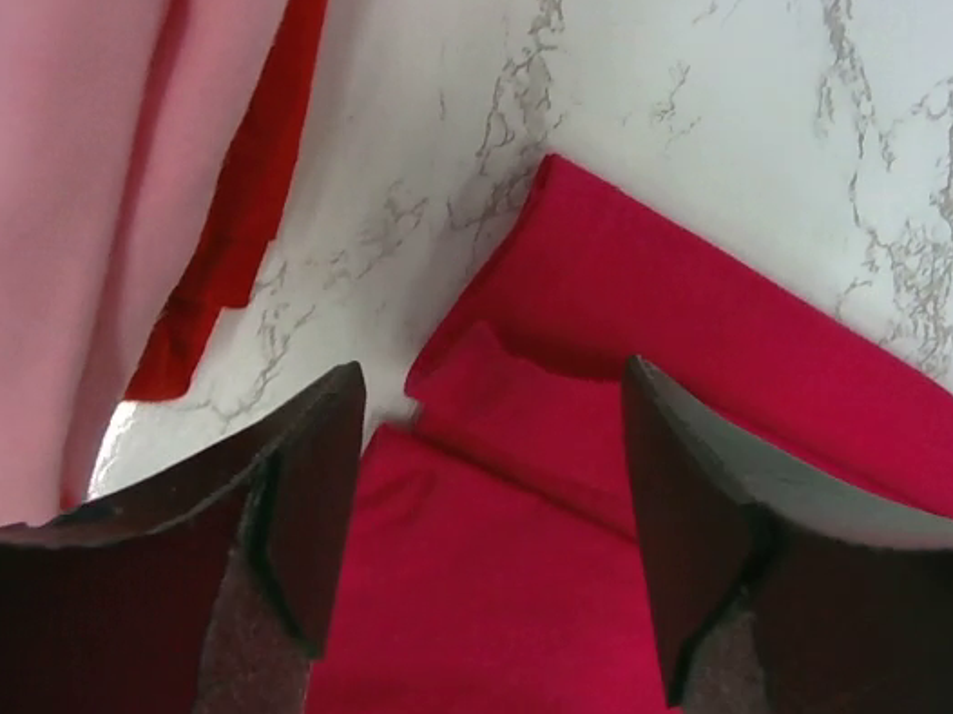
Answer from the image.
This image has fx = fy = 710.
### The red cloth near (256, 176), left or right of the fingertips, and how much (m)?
0.046 metres to the left, approximately.

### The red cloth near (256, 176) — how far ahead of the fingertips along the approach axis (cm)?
Roughly 2.7 centimetres.

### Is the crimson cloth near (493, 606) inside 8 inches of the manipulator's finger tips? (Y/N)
Y

